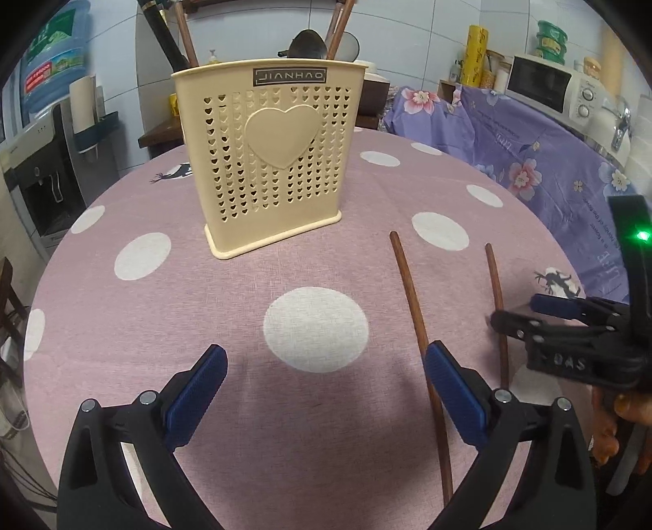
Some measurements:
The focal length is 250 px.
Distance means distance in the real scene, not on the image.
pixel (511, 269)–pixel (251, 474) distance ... 29.8cm
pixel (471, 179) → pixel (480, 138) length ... 63.9cm
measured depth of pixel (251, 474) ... 9.7cm
